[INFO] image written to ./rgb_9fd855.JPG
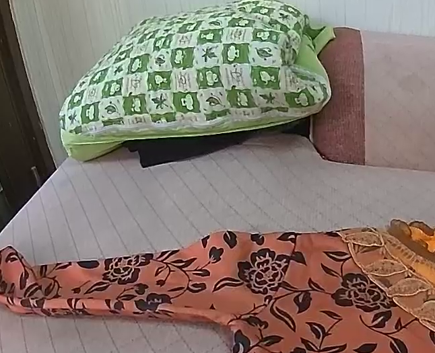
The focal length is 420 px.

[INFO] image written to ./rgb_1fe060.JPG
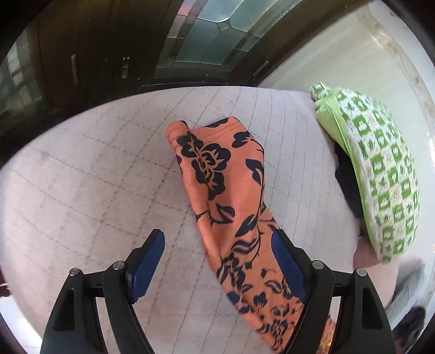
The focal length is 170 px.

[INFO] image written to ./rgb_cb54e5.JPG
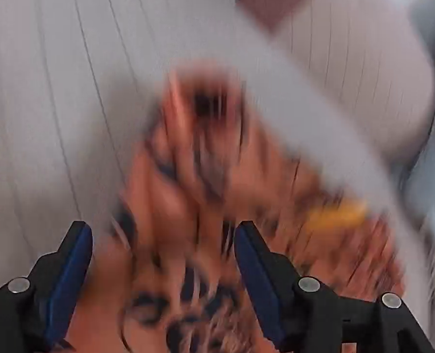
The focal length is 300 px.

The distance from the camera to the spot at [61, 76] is 158 millimetres.
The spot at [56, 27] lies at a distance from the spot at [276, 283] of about 180 millimetres.
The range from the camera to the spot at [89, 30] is 162 millimetres.
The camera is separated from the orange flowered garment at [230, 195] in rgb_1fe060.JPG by 155 millimetres.
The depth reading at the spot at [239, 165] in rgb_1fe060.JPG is 163 millimetres.
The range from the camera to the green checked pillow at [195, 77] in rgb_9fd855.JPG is 650 millimetres.
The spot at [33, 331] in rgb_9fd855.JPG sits 430 millimetres from the camera.
